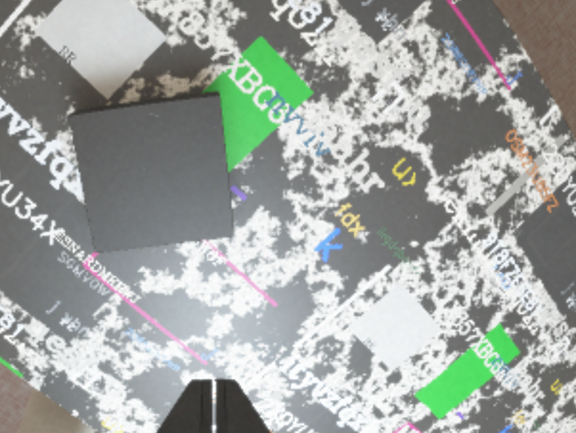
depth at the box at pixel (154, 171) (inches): 15.5
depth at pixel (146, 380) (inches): 19.4
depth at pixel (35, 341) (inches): 18.0
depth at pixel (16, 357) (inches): 18.0
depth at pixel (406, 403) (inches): 22.2
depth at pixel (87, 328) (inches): 18.1
